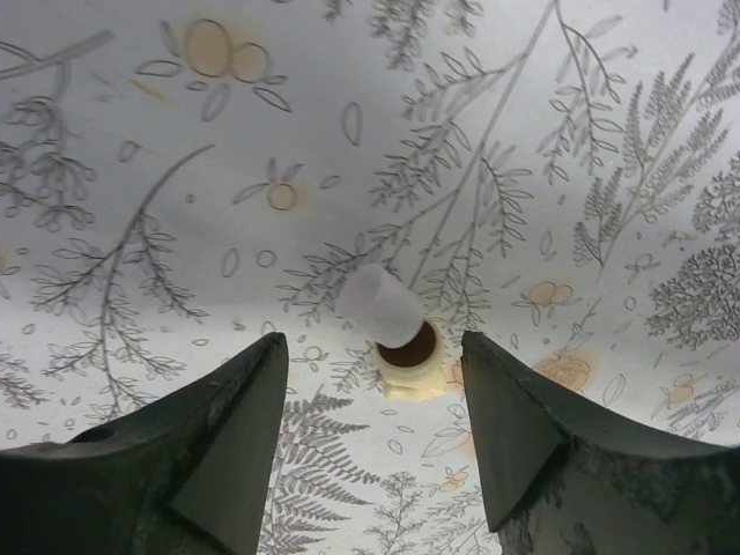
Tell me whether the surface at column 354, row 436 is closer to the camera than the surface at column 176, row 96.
Nope.
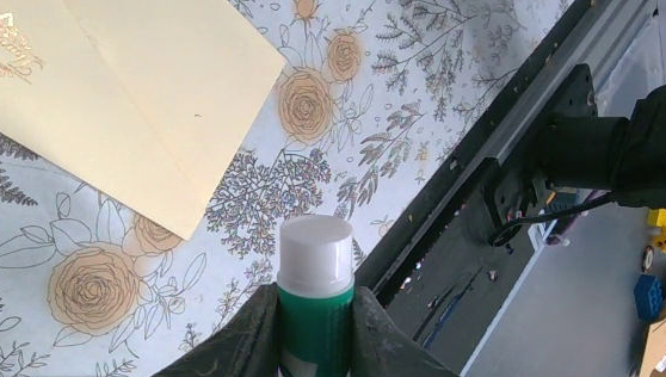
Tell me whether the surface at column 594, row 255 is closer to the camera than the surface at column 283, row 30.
Nope.
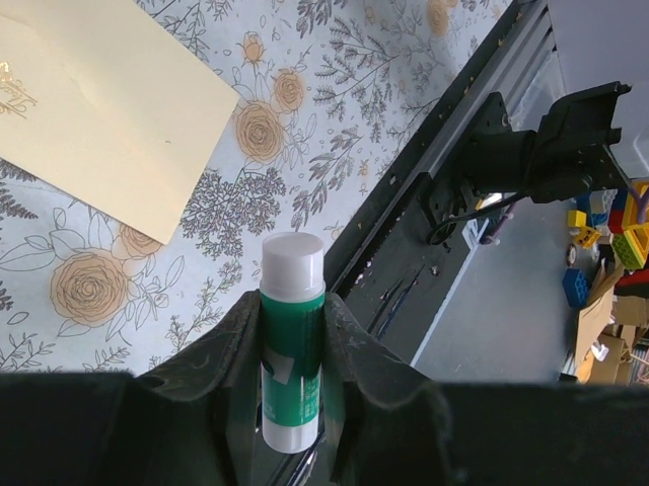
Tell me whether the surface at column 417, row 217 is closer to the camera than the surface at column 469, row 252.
Yep.
